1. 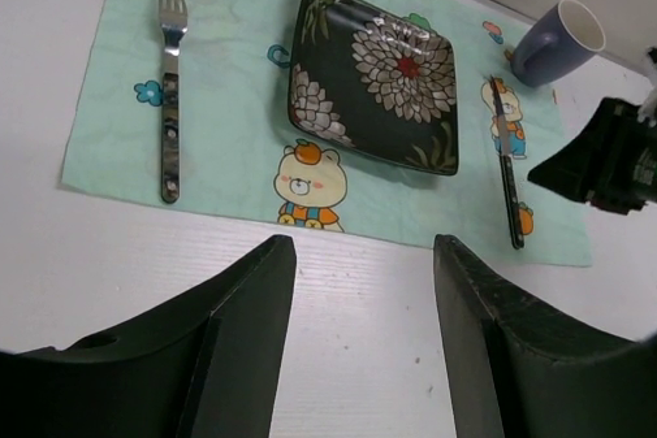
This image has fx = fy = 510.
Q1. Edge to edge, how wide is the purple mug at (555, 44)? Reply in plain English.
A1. The purple mug at (555, 44) measures 0.077 meters across.

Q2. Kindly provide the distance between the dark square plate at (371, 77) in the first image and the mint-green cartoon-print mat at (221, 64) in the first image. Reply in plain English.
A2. The 3D distance between the dark square plate at (371, 77) in the first image and the mint-green cartoon-print mat at (221, 64) in the first image comes to 0.157 meters.

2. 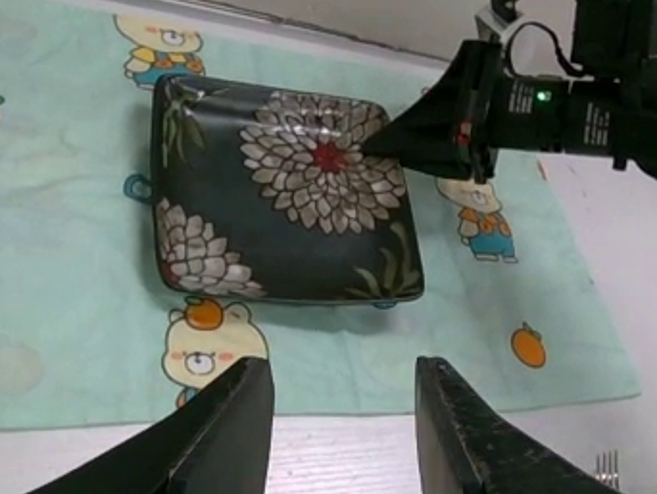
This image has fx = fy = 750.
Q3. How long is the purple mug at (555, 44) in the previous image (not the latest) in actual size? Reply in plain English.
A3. The maximum extent of the purple mug at (555, 44) in the previous image (not the latest) is roughly 0.120 meters.

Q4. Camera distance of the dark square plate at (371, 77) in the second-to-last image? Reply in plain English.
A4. Seen from the camera, the dark square plate at (371, 77) in the second-to-last image lies at a depth of 0.546 meters.

